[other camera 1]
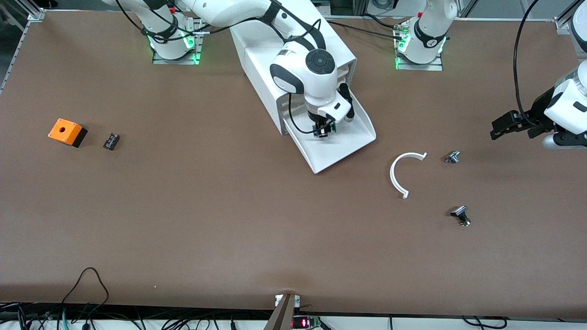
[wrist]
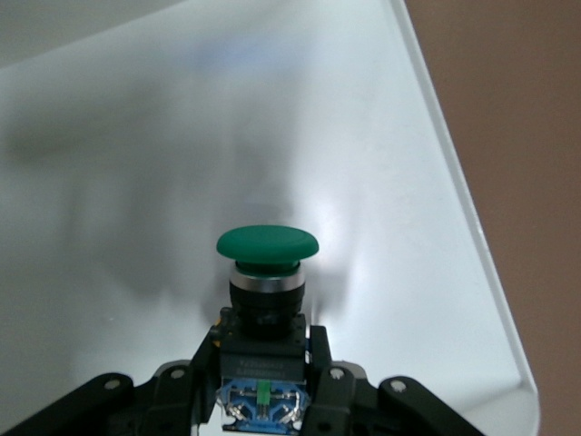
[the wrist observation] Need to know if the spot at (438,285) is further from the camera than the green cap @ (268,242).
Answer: Yes
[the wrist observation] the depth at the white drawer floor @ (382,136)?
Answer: 20 cm
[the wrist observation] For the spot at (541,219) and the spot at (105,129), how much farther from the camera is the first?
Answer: 3 cm
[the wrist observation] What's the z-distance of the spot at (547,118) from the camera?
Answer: 22 cm
